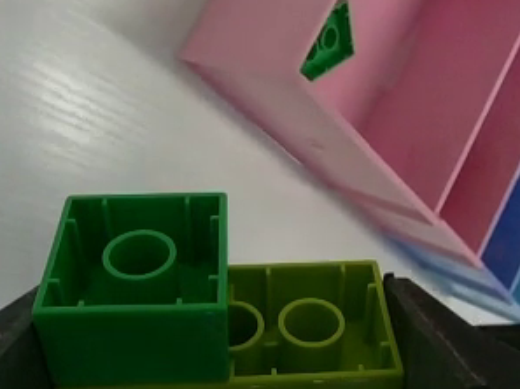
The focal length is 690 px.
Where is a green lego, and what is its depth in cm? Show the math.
Location: (130, 300)
Opposite edges: (128, 197), (133, 383)
Size in the image = √((133 − 128)² + (383 − 197)²) = 186 px
Actual size ≈ 3.7 cm
Depth = focal length × actual size ÷ size in the image = 690 × 3.7 ÷ 186 = 13.7 cm
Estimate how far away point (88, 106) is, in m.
0.280
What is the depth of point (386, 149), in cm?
40.3
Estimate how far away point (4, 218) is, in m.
0.266
